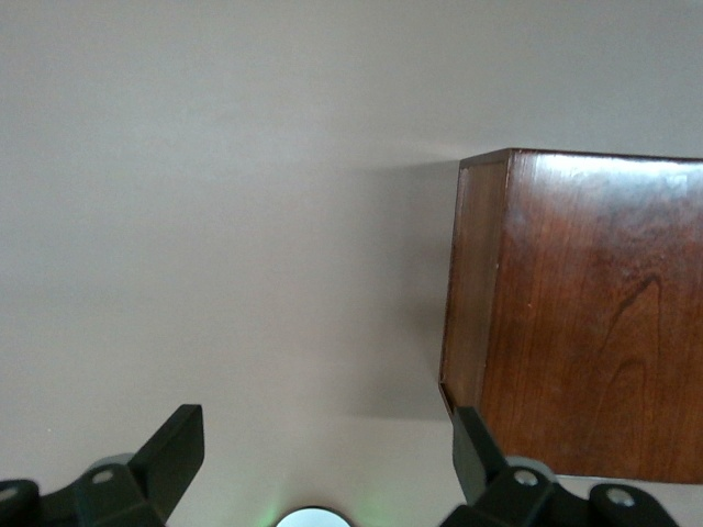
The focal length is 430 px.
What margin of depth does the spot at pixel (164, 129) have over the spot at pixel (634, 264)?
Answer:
19.1 centimetres
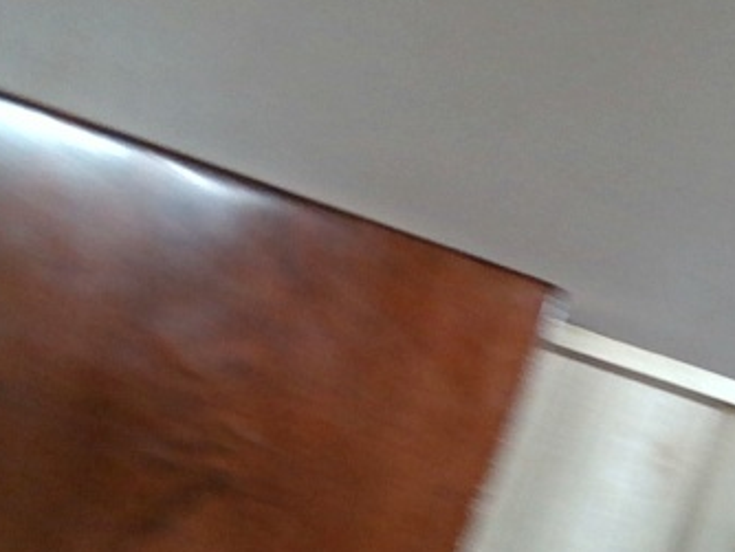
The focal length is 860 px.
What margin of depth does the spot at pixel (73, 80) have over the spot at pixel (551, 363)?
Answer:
16.6 centimetres
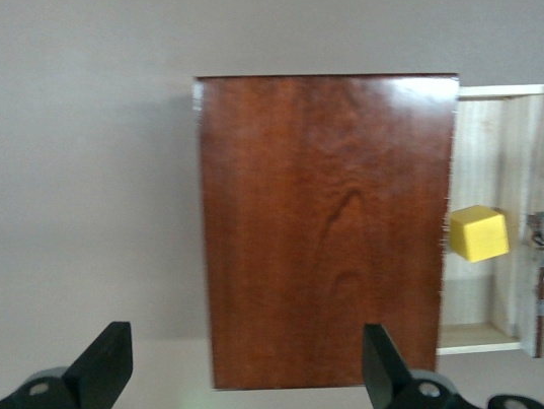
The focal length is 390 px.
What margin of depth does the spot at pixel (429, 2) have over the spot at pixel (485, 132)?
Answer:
7.6 centimetres
